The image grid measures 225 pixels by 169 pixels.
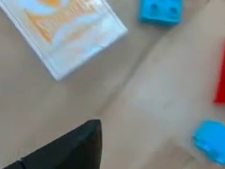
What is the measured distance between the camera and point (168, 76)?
0.909ft

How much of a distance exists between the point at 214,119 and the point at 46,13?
0.165 meters

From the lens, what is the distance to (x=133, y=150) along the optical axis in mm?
271

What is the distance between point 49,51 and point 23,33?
2.2cm

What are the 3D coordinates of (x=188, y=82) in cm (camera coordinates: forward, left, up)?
(27.9, -6.7, 0.2)

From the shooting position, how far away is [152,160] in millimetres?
272

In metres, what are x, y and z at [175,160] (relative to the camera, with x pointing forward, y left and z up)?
(0.275, -0.054, -0.065)

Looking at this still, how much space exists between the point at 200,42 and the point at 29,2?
144 mm

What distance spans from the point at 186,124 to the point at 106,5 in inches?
4.74

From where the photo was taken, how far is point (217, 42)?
0.930 ft

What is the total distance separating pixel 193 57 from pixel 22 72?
0.141 metres

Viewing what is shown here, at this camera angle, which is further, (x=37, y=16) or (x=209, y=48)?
(x=209, y=48)

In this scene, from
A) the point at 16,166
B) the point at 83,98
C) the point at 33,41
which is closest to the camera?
the point at 16,166

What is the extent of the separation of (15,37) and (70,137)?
189 millimetres

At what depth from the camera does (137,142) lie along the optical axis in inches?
10.70

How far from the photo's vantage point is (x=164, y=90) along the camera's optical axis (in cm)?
27.6

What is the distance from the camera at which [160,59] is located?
0.277 m

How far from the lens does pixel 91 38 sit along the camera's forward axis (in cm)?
25.2

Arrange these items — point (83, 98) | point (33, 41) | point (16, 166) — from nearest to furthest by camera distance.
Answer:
1. point (16, 166)
2. point (33, 41)
3. point (83, 98)

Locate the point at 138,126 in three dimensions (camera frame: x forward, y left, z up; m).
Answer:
(0.272, -0.023, -0.035)

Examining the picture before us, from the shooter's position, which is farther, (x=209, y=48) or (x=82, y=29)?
(x=209, y=48)

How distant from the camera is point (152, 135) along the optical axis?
27.3 centimetres
